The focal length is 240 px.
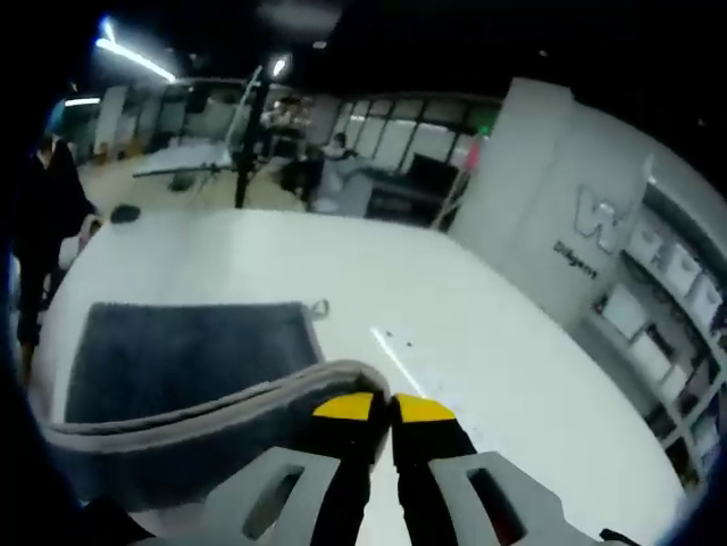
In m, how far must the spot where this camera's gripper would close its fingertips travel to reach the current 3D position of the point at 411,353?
0.206

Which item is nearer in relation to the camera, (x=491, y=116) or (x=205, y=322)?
(x=205, y=322)

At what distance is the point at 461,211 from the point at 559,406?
2.881m

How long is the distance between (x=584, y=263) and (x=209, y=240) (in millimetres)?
2581

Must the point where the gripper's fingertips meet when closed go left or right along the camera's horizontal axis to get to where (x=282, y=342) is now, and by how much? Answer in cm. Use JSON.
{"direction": "left", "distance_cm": 12.1}

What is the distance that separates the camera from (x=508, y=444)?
0.737 ft

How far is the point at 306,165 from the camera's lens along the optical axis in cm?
288.0

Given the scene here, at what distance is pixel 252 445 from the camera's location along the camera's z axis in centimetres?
13.7

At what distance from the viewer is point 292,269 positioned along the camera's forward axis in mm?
402

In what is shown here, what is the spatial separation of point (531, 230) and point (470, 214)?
81.9 cm

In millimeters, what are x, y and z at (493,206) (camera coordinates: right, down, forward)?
(1365, -912, 2528)

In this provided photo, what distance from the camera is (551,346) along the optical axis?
0.484 metres

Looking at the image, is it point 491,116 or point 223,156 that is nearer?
point 223,156

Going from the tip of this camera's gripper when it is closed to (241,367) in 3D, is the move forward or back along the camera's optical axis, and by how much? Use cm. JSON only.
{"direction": "forward", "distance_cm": 7.8}

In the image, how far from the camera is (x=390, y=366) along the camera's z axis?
293 millimetres

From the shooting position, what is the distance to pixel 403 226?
0.871 m

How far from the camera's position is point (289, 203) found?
281.9 centimetres

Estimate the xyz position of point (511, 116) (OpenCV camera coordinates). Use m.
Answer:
(1.689, -2.113, 2.158)

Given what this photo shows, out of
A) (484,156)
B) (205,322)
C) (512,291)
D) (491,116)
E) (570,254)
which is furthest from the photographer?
(491,116)

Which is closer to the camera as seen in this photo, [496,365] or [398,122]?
[496,365]

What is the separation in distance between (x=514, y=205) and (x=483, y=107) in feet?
7.144

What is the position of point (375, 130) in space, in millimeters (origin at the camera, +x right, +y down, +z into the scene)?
(-71, -3566, 4806)

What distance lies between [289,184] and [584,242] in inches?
145.43

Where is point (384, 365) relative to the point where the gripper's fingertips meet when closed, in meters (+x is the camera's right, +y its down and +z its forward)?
(-0.004, 0.048, 0.164)

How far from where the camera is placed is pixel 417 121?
400.1 cm

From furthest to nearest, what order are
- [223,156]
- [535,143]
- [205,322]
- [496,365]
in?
[535,143] > [223,156] > [496,365] > [205,322]

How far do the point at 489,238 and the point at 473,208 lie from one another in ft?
1.411
